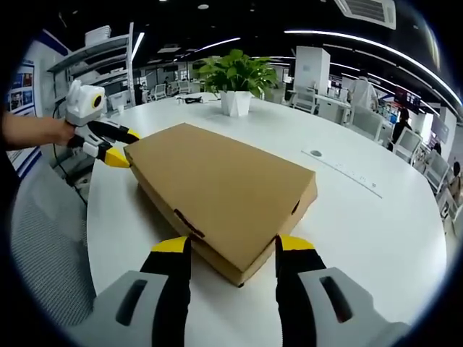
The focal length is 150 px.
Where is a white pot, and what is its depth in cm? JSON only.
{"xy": [235, 101], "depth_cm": 65.8}
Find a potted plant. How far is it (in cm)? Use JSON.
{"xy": [235, 75], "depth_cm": 55.4}
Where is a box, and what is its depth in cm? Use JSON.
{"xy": [226, 193], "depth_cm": 14.4}
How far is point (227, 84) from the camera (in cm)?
60.6
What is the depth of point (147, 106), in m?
1.161
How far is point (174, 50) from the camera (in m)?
4.670
